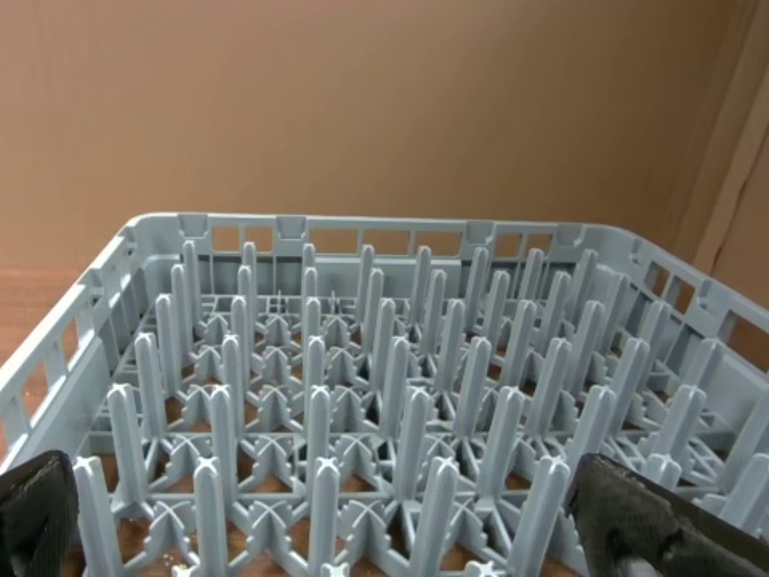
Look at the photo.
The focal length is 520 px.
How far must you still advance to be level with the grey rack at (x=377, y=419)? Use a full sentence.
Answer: To be level with the grey rack at (x=377, y=419), the gripper must still advance 0.247 metres.
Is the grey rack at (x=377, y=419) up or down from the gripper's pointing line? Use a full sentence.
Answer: In the gripper frame, the vertical direction toward the grey rack at (x=377, y=419) is down.
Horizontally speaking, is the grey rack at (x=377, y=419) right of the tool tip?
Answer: yep
